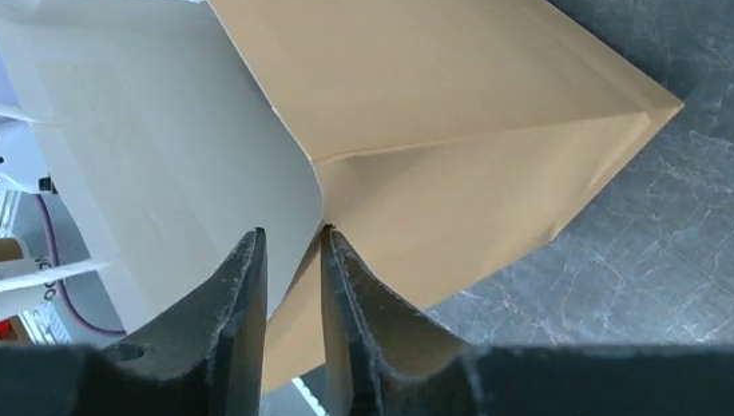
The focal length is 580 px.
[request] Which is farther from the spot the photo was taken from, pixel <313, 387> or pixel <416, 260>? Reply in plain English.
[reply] Of pixel <313, 387> and pixel <416, 260>, the more remote from the camera is pixel <313, 387>.
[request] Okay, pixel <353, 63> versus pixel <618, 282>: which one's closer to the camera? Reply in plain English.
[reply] In the depth comparison of pixel <353, 63> and pixel <618, 282>, the closer one is pixel <353, 63>.
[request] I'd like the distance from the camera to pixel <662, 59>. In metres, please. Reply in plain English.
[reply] From where the picture was taken, pixel <662, 59> is about 0.338 m away.
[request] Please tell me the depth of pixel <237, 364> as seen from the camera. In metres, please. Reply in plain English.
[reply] The distance from the camera to pixel <237, 364> is 0.084 m.
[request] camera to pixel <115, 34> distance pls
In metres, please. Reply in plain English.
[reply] Pixel <115, 34> has a depth from the camera of 0.311 m.
